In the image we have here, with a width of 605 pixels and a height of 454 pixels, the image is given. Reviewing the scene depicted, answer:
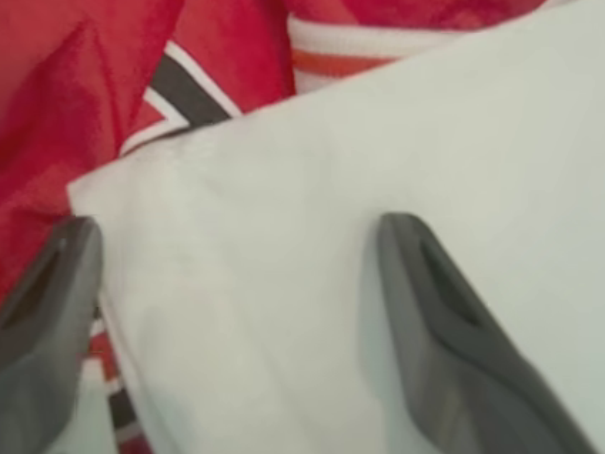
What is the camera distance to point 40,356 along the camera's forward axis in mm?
76

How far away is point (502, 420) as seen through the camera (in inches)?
2.98

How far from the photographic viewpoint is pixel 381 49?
115 mm

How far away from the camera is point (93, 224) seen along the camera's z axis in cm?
9.9

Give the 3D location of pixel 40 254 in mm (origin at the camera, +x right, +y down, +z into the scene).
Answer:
(-35, 4, 92)

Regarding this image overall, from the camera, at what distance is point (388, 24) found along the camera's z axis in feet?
0.385

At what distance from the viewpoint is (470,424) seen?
0.253 ft

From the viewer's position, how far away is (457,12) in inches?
4.79

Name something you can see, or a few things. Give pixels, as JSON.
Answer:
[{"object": "white sleeve", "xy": [555, 266]}]

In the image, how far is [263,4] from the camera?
0.117 metres

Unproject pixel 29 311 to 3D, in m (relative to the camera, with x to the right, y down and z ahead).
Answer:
(-0.033, 0.010, 0.083)
